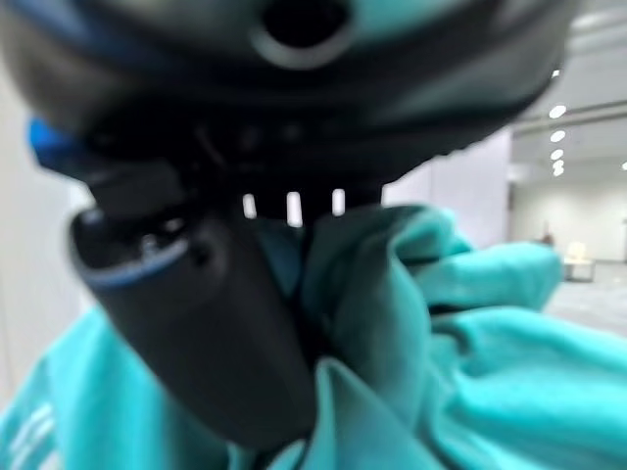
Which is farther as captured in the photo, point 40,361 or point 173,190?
point 40,361

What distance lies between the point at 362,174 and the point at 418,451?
0.067m

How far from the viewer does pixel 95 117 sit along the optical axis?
5.3 centimetres

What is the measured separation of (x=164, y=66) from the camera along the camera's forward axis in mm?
46

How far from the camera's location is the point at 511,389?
0.249 feet

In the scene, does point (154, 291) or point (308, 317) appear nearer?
point (154, 291)

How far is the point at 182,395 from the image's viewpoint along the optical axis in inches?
2.50

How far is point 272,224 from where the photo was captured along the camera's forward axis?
80mm

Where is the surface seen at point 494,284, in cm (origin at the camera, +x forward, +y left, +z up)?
(9.4, -5.8, -1.2)

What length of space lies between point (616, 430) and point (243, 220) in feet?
0.321

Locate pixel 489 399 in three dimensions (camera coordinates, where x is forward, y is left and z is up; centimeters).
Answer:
(7.5, -4.5, -3.9)

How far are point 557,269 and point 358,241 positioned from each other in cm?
7.7

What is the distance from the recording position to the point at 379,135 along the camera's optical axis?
6.0cm

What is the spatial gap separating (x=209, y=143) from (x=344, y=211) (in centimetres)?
3.9

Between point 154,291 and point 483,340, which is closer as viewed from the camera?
point 154,291

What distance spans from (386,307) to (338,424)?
3.0cm

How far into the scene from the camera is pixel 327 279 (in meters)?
0.079

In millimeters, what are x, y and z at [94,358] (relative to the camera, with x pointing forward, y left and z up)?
(82, 60, -31)

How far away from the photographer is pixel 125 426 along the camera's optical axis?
0.077 metres

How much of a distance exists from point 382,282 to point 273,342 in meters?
0.030

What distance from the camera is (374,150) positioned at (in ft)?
0.210
